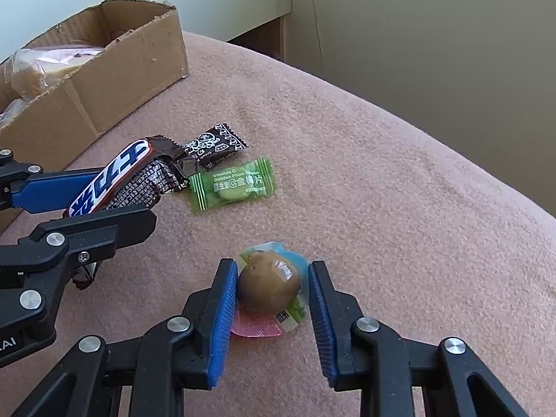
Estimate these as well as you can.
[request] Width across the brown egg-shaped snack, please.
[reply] approx. 2.2 cm
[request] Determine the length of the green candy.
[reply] approx. 4.7 cm
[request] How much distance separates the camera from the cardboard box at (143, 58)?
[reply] approx. 18.8 cm
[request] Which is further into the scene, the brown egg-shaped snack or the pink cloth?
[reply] the pink cloth
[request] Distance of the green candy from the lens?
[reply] approx. 16.1 cm
